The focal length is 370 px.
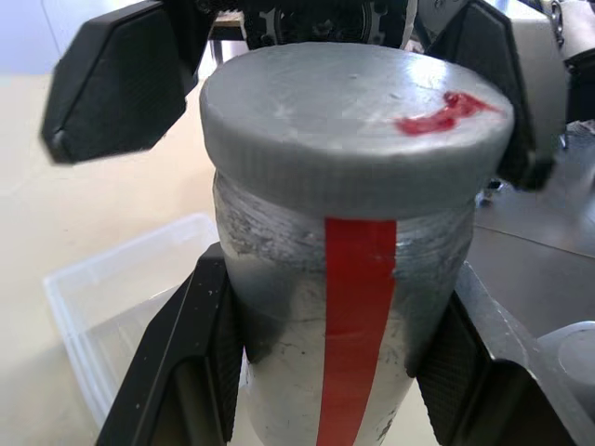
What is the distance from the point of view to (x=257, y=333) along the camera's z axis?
0.225 ft

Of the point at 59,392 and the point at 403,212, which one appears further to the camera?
the point at 59,392

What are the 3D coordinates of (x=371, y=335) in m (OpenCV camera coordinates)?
(0.012, 0.018, 0.060)

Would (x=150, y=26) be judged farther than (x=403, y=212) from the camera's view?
Yes

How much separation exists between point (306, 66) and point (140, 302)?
0.717 feet

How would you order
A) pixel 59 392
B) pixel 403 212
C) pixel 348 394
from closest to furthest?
pixel 403 212
pixel 348 394
pixel 59 392

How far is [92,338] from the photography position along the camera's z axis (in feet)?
0.715

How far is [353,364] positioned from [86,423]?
7.20 inches

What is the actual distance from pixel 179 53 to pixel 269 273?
0.191 feet

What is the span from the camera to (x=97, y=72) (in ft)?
0.206

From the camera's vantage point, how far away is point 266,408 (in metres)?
0.085

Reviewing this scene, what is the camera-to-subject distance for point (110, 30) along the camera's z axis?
0.064m

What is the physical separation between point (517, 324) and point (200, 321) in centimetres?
5.4

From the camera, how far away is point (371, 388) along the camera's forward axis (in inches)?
2.76

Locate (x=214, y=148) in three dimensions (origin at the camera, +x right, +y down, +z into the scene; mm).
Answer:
(-13, -12, 55)

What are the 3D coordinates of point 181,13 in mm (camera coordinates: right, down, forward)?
(-26, -47, 81)

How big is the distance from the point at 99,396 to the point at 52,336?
0.192 ft

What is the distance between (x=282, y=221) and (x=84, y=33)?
5.1cm

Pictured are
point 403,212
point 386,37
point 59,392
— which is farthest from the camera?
point 59,392

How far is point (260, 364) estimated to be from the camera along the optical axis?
0.246 ft

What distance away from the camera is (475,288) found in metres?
0.068

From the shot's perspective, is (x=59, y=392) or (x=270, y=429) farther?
(x=59, y=392)

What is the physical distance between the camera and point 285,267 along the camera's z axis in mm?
56
